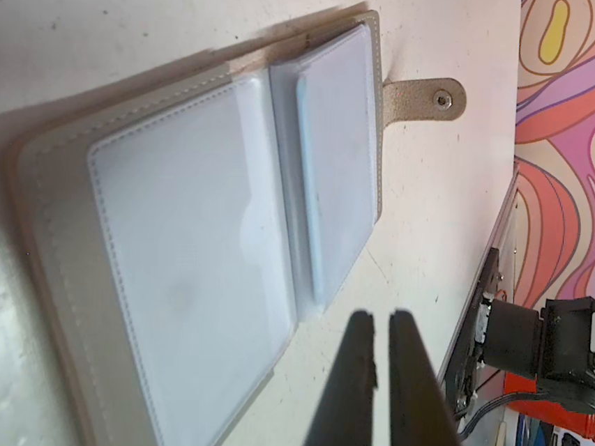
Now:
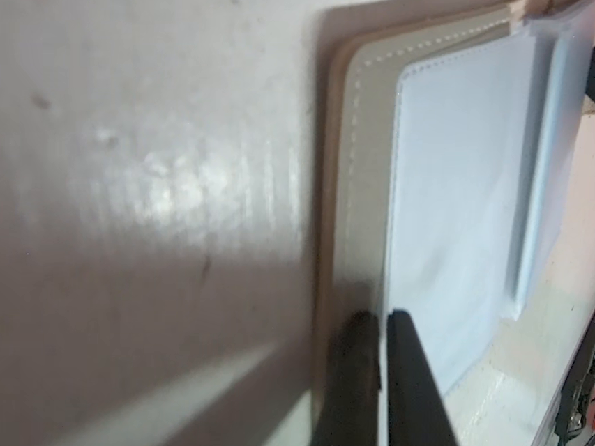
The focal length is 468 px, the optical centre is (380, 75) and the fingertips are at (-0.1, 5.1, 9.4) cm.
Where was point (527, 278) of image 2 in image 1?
[323, 280]
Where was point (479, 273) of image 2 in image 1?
[250, 288]
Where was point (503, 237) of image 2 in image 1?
[273, 251]
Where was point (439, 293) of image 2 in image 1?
[206, 320]
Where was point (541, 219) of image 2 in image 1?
[325, 226]
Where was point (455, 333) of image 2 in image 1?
[235, 347]
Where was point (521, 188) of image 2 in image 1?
[289, 206]
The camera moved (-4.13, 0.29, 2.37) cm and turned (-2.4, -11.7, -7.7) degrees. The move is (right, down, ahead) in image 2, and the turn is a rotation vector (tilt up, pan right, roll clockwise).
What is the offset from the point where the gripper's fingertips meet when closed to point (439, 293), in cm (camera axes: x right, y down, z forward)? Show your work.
Same point in image 1: (206, 320)
Lens distortion: small
With the camera's turn undone = (206, 320) rotated by (2.4, 11.7, 7.7) degrees = (283, 265)
Disparity in x = 283 - 439 = -156 px
Pixels from centre = 283 - 380 = -97 px
Depth = (focal length * move right - pixels from centre * move ahead) / disparity = (468 * (-4.13) - (-97) * 2.37) / (-156) = (-1932.84 - (-229.89)) / (-156) = -1702.95 / (-156) = 10.9 cm
Right of the camera ~ 1.4 cm
Down from the camera ~ 4.7 cm
Offset = (right, down, depth) - fingertips = (1.4, 4.7, 10.9) - (-0.1, 5.1, 9.4) = (1.5, -0.4, 1.5) cm
Between the fingers? maybe
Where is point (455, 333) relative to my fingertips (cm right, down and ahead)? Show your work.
Same point in image 1: (235, 347)
Lens distortion: small
With the camera's turn undone = (235, 347) rotated by (2.4, 11.7, 7.7) degrees = (306, 295)
Disparity in x = 306 - 455 = -149 px
Pixels from centre = 306 - 380 = -74 px
Depth = (focal length * move right - pixels from centre * move ahead) / disparity = (468 * (-4.13) - (-74) * 2.37) / (-149) = (-1932.84 - (-175.38)) / (-149) = -1757.46 / (-149) = 11.8 cm
Right of the camera ~ 1.9 cm
Down from the camera ~ 6.1 cm
Offset = (right, down, depth) - fingertips = (1.9, 6.1, 11.8) - (-0.1, 5.1, 9.4) = (2.0, 1.0, 2.4) cm
Between the fingers? no
